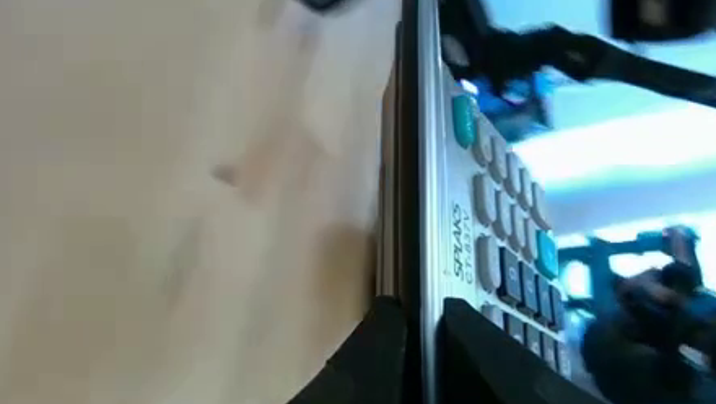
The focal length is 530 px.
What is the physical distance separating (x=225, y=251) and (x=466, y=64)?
60.8 cm

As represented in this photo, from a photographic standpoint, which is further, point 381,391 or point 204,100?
point 204,100

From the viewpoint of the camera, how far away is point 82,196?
0.173 metres

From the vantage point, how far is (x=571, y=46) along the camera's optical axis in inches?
28.16

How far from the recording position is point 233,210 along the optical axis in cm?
23.7

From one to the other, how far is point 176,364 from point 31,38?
12.1cm

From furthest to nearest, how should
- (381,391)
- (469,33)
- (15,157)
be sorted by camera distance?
(469,33) > (15,157) > (381,391)

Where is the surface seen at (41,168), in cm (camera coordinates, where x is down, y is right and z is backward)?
(-1.0, -9.8, -16.2)

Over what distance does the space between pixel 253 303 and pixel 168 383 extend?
2.27 inches

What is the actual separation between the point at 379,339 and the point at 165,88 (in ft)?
0.561

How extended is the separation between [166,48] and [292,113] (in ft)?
0.288

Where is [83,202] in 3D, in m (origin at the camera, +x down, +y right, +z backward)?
(0.000, -0.090, -0.172)

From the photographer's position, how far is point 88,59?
185 millimetres

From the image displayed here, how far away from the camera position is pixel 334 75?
0.350 m

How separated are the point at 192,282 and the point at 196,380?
0.038m

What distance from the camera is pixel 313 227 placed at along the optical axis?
0.295m

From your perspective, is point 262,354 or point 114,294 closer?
point 114,294

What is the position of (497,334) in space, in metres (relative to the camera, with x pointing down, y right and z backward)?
(0.021, 0.022, -0.081)

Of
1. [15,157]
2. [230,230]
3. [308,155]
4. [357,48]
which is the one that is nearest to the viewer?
[15,157]

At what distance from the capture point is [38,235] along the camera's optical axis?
15.7 centimetres

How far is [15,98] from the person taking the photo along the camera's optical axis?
0.159 meters

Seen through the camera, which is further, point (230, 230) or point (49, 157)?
point (230, 230)

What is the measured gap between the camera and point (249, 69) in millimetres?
268
